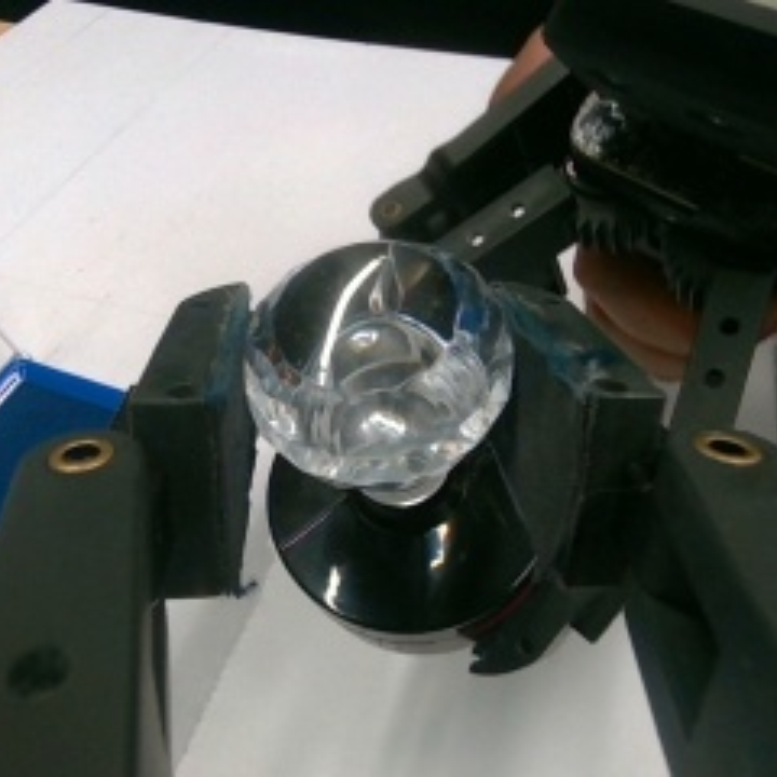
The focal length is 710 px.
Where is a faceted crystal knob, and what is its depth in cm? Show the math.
Location: (377, 360)
Edges: (290, 461), (464, 265)
Apparent span = √((464 − 290)² + (461 − 265)²) = 262 px
True span ≈ 3.5 cm
Distance from the camera = focal length × true span / apparent span = 710 × 3.5 / 262 = 9.5 cm
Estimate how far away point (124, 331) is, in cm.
29.5
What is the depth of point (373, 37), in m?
0.52
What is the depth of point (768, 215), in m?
0.12
